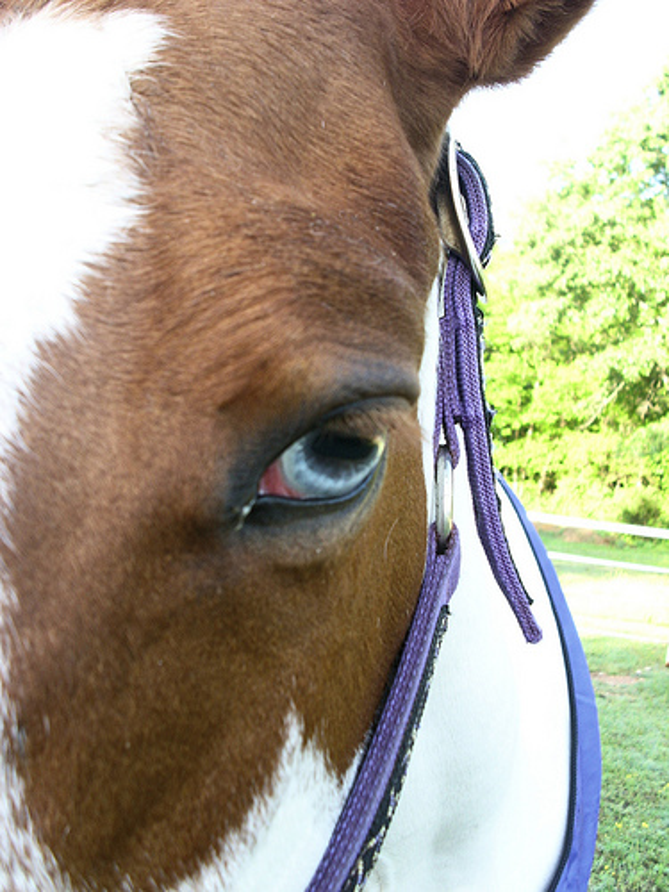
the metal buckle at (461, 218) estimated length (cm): 5
